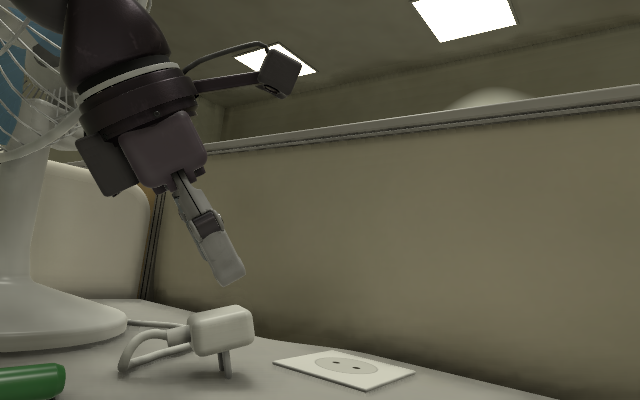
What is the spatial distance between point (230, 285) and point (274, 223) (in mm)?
109

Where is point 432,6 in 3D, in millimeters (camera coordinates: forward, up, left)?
(2882, 1351, -785)

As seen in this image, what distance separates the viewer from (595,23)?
9.527 feet

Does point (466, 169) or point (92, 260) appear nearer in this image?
point (466, 169)

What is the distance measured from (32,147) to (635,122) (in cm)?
46.6

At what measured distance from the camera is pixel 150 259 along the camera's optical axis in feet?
2.177

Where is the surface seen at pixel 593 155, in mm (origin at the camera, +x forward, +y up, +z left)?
(336, 36, -223)

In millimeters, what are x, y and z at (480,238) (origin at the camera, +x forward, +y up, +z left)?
(375, -35, -146)

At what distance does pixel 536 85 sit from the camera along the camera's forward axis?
10.363 ft

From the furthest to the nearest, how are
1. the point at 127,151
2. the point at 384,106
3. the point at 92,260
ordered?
the point at 384,106 > the point at 92,260 > the point at 127,151

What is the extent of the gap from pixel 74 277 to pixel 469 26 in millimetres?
3207

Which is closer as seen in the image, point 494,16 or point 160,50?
point 160,50

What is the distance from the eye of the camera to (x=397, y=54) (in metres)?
3.589

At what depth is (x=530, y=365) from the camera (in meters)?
0.339

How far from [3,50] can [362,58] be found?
12.057 feet

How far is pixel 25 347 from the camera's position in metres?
0.277

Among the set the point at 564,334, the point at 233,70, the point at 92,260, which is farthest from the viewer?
the point at 233,70

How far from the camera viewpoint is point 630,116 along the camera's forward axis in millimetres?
326

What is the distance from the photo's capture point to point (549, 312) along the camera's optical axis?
1.097ft

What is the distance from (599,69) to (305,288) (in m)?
3.327

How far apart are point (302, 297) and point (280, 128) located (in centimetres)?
432.1

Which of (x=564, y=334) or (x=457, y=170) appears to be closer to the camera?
(x=564, y=334)

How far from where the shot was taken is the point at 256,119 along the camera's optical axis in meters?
4.945
